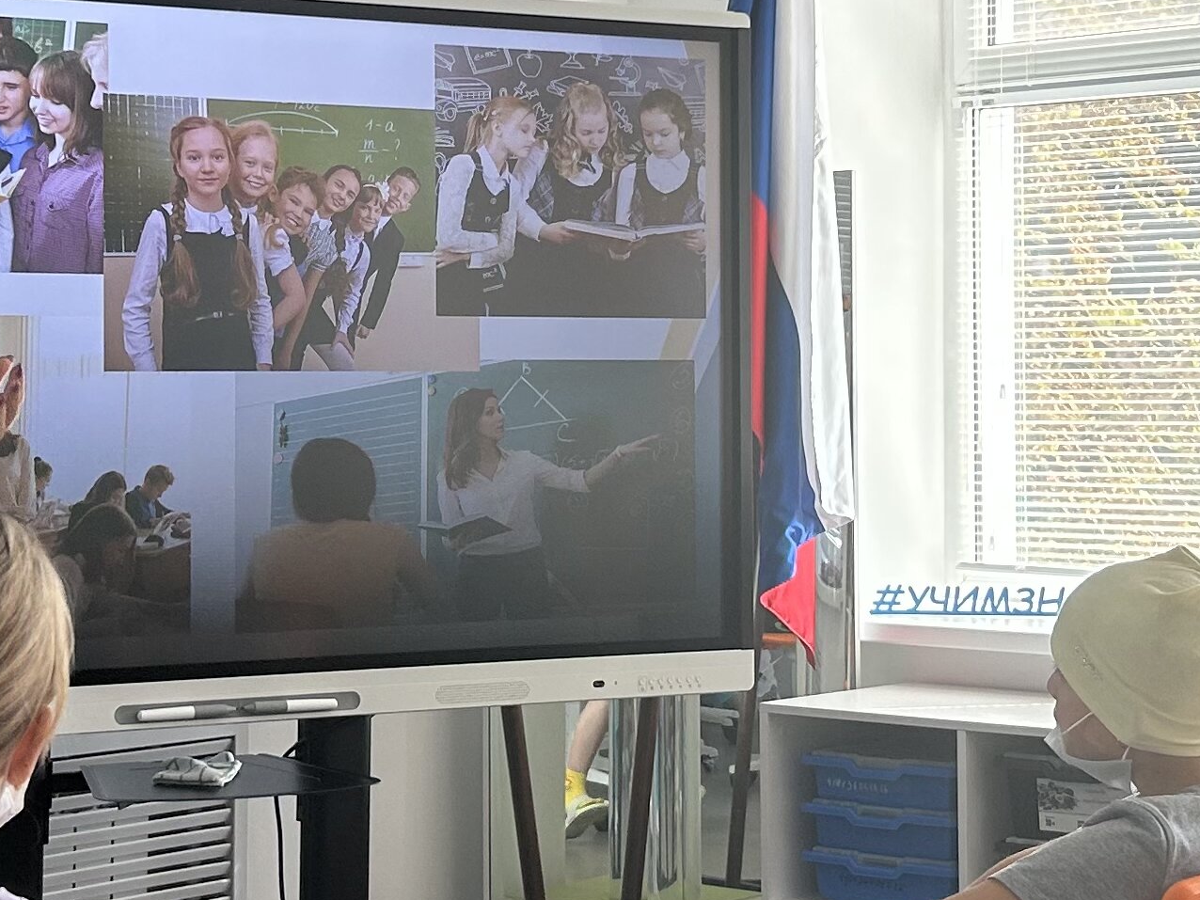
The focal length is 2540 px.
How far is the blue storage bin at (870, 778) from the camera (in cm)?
438.7
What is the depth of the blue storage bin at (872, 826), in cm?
436.3
